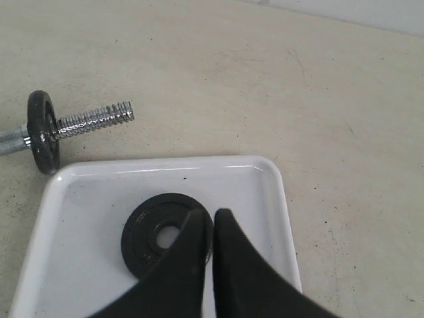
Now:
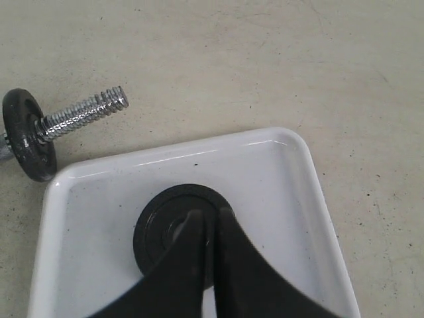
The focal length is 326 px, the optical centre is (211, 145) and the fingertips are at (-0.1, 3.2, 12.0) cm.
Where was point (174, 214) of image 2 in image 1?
[160, 217]
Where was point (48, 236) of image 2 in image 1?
[44, 224]
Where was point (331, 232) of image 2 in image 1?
[292, 250]
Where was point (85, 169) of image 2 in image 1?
[85, 169]
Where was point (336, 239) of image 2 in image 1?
[295, 255]
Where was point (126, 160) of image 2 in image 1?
[123, 166]
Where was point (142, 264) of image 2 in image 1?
[128, 260]
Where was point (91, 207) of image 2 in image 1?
[87, 203]
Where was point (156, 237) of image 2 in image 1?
[142, 236]
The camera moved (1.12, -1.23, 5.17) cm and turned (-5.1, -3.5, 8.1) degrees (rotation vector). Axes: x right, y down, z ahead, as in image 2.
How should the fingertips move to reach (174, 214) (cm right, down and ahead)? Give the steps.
In image 1: (160, 217)
Lens distortion: small
Corrected for the turn = (160, 217) rotated by (5.1, 3.5, -8.1) degrees = (189, 192)
Parallax in y = 192 - 214 = -22 px
Pixels from centre = 192 - 145 = 47 px
Depth = (focal length · move down - pixels from centre · move ahead) / parallax = (326 · (-1.23) - 47 · 5.17) / (-22) = (-400.98 - 242.99) / (-22) = -643.97 / (-22) = 29.3 cm
Right of the camera = (x - centre x) · depth / focal length = (174 - 211) · 29.3 / 326 = -3.3 cm
Down from the camera = (y - centre y) · depth / focal length = (214 - 145) · 29.3 / 326 = 6.2 cm
From the fingertips = (right, down, depth) - fingertips = (-3.3, 6.2, 29.3) - (-0.1, 3.2, 12.0) = (-3.2, 3.0, 17.3) cm
Would the fingertips close on that exact spot? no
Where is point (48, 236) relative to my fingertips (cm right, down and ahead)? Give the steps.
In image 1: (44, 224)
Lens distortion: small
Corrected for the turn = (44, 224) rotated by (5.1, 3.5, -8.1) degrees = (81, 212)
Parallax in x = 81 - 48 = 33 px
Pixels from centre = 81 - 211 = -130 px
Depth = (focal length · move right - pixels from centre · move ahead) / parallax = (326 · 1.12 - (-130) · 5.17) / 33 = (365.12 - (-672.1)) / 33 = 1037.22 / 33 = 31.4 cm
Right of the camera ≈ -15.5 cm
Down from the camera ≈ 8.8 cm
From the fingertips = (right, down, depth) - fingertips = (-15.5, 8.8, 31.4) - (-0.1, 3.2, 12.0) = (-15.4, 5.6, 19.4) cm
Would the fingertips close on that exact spot? no
